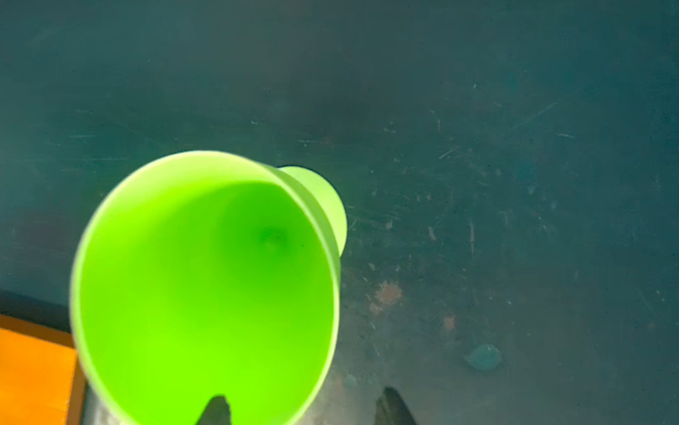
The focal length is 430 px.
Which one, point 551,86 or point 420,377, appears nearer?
point 551,86

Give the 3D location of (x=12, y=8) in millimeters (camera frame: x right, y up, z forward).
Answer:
(-246, 143, 289)

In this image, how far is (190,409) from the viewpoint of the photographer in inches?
5.77

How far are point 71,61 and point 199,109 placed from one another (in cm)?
10.5

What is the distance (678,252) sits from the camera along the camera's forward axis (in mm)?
282

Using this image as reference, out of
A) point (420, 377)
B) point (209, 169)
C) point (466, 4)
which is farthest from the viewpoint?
point (420, 377)

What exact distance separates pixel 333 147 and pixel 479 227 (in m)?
0.104

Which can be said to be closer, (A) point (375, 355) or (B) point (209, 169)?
(B) point (209, 169)

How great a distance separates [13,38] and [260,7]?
0.629 feet

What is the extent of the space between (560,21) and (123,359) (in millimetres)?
290

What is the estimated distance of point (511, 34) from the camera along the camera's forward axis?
276 mm

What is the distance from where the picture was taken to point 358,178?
28.8 centimetres

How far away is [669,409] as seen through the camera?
0.952 ft

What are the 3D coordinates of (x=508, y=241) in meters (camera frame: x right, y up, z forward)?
(0.103, -0.015, 0.287)

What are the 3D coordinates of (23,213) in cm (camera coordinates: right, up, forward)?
(-23.7, 0.0, 30.2)

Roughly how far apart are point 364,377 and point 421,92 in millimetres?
178

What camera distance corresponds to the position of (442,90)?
0.281 m

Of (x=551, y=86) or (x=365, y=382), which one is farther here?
(x=365, y=382)

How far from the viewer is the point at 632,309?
0.286m

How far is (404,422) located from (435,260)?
0.685 feet

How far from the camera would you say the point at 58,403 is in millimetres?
291

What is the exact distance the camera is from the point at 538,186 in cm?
28.3

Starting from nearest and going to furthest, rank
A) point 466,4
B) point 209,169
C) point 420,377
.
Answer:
point 209,169 < point 466,4 < point 420,377
